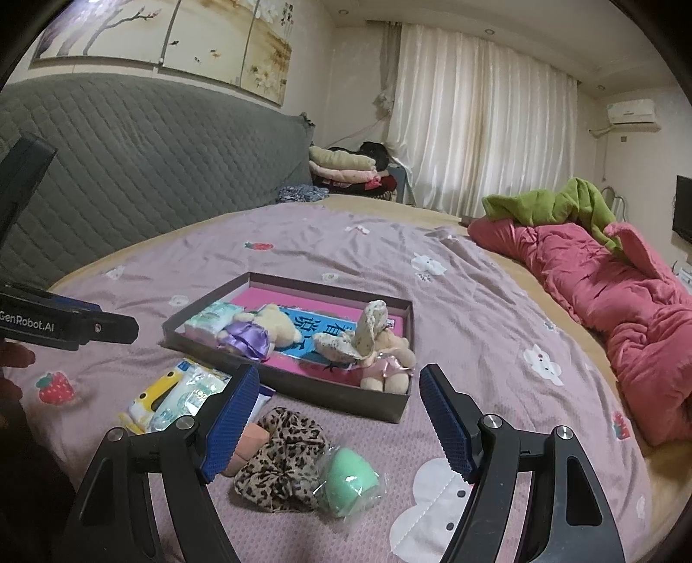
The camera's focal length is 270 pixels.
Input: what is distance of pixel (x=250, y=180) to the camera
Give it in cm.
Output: 116.0cm.
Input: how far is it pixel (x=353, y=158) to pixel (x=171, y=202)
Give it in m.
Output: 1.484m.
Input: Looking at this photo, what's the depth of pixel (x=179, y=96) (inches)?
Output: 24.1in.
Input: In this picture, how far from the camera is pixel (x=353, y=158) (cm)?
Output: 183.4cm.
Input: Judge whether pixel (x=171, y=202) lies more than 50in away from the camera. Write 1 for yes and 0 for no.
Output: 0
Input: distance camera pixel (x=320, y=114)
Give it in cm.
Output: 233.0cm.
